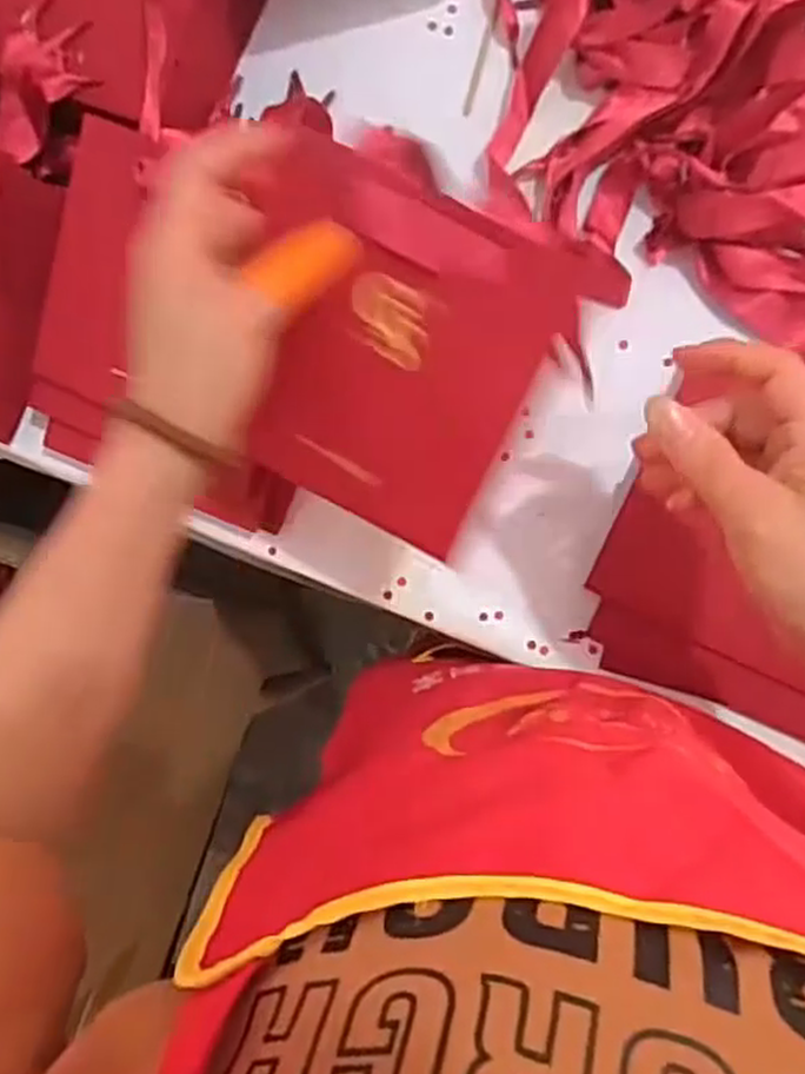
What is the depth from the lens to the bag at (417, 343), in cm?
35.1
